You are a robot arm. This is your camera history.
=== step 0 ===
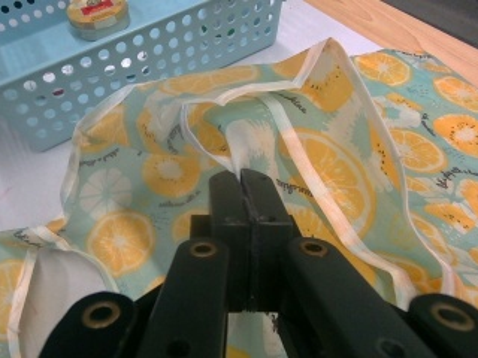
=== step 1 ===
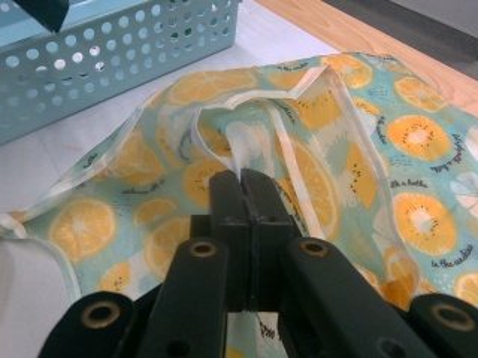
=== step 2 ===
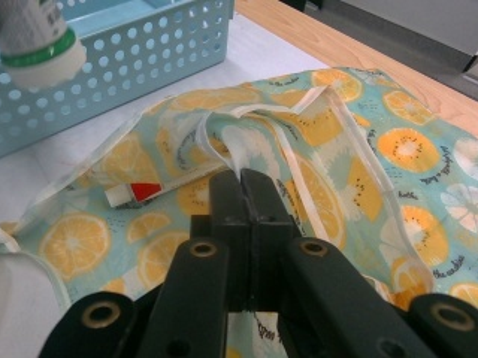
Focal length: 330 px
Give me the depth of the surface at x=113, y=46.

25.5 centimetres.

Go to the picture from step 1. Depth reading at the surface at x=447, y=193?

24.1 centimetres.

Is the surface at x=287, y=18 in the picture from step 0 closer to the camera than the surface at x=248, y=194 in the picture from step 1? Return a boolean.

False

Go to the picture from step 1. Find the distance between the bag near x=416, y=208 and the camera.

23.5 centimetres.

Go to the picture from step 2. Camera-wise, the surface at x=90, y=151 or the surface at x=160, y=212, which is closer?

The surface at x=160, y=212.

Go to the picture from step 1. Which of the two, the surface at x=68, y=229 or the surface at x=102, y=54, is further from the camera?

The surface at x=102, y=54.

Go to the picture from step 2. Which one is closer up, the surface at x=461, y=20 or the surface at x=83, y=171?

The surface at x=83, y=171.

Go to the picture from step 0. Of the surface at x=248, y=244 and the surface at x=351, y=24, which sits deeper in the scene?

The surface at x=351, y=24.

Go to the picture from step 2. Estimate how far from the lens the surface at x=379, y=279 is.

20.5 centimetres.

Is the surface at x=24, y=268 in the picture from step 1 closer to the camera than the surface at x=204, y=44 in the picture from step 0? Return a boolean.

True

